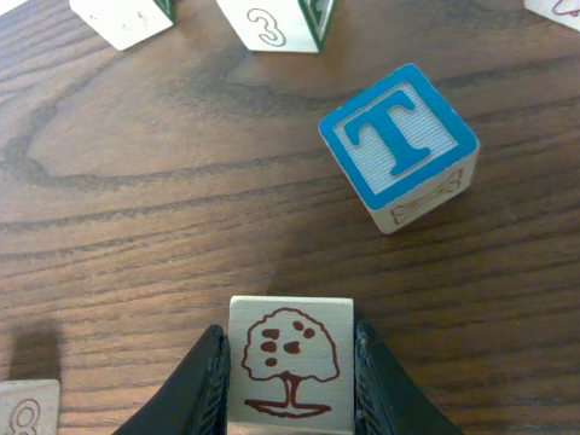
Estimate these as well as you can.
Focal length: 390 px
### From the camera's point of view, which is nearer: the spot at (459, 197) or the spot at (383, 145)?
spot at (383, 145)

### I'd like to know the distance between the spot at (459, 197) and the spot at (326, 382). Answer in inches. Leave out the unit.
2.7

### depth from camera for the spot at (574, 312)
Answer in inches. Leave out the unit.
4.0

### i need the depth for the spot at (428, 219)
Answer in inches. Leave out the unit.
4.7

### For this image, determine the depth of the spot at (326, 382). Answer in inches. Leave out the unit.
3.4

### Give the 3D distance separating the spot at (383, 145) and the spot at (422, 23). Answer in inches. Leave out the unit.
2.6

### Find out if the spot at (279, 187) is farther than 10 inches from the camera
no

### What's the z-distance of the spot at (422, 23) from the camera in inches? Leave out the unit.
5.3

